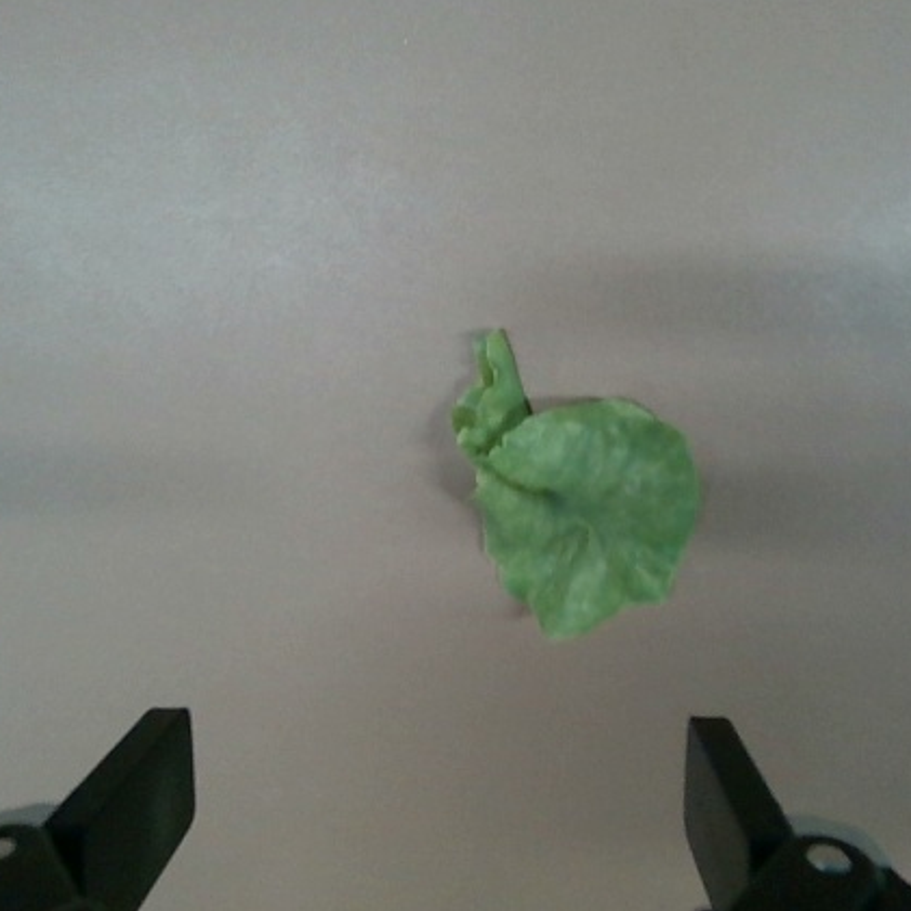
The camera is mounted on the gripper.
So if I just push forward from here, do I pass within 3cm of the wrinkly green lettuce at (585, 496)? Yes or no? no
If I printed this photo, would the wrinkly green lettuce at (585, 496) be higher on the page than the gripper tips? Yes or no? yes
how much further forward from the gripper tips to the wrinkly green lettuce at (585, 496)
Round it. 21cm
